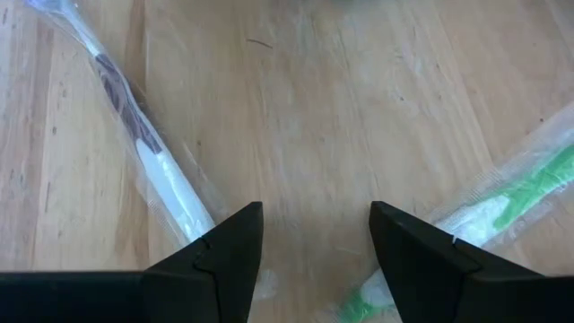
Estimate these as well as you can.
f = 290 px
<question>The surface at (390, 116) to the surface at (440, 18), how far? Measure in millimetres. Roughly is fine.</question>
<answer>55 mm</answer>
<question>Say the depth of the surface at (536, 260). Measure in millimetres. Roughly is fine.</question>
<answer>102 mm</answer>
<question>Estimate how far from the lens the surface at (446, 240) is. Measure in millimetres. Roughly is fine.</question>
<answer>72 mm</answer>
<question>Estimate the distance that separates the surface at (64, 105) and the surface at (187, 100). Measure in millimetres. Roughly is fine.</question>
<answer>60 mm</answer>
<question>Guess how far the surface at (390, 116) is from the lens. Measure in millimetres. Roughly is fine.</question>
<answer>120 mm</answer>
<question>How far off is the surface at (468, 69) from whoever took this picture? Measure in millimetres. Roughly is fine.</question>
<answer>123 mm</answer>
<question>Give me the range from the camera to the surface at (64, 105). Measure in millimetres. Roughly is fine.</question>
<answer>133 mm</answer>
<question>Checking: how far is the surface at (187, 100) from my camera right now? Measure in millimetres. Roughly is fine.</question>
<answer>129 mm</answer>
